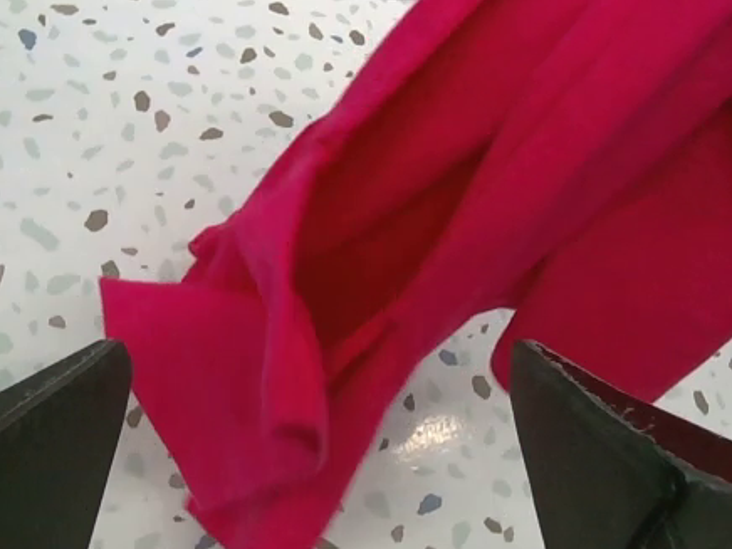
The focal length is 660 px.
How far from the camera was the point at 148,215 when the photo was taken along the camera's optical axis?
47.1 cm

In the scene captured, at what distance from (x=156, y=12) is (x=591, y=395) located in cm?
55.1

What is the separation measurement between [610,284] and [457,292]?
59 mm

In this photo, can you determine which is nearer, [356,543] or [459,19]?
[459,19]

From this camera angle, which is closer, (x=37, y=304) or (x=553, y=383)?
(x=553, y=383)

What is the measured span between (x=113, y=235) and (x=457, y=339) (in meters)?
0.265

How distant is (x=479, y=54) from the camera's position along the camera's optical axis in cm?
24.8

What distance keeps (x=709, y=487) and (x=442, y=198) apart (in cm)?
20.4

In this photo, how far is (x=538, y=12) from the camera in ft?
0.780

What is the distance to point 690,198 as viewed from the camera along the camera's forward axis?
23.5 centimetres

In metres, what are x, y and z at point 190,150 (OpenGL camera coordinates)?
(-0.137, 0.097, -0.505)

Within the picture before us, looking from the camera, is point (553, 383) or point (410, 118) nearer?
point (553, 383)

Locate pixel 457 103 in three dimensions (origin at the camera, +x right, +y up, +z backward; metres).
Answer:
(0.036, 0.067, -0.254)

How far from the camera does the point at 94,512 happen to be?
0.130 m

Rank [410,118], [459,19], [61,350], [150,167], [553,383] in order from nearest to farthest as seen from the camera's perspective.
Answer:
[553,383], [459,19], [410,118], [61,350], [150,167]

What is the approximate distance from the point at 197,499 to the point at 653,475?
1.146 ft

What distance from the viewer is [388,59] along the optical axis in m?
0.254

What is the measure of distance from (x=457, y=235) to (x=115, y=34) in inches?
16.61

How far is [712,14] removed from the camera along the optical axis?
19.1 centimetres

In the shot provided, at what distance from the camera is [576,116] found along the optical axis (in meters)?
0.211

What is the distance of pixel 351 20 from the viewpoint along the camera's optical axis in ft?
2.020

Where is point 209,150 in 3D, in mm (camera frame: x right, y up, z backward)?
(-124, 98, -510)

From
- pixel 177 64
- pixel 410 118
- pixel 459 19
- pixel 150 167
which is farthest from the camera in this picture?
pixel 177 64
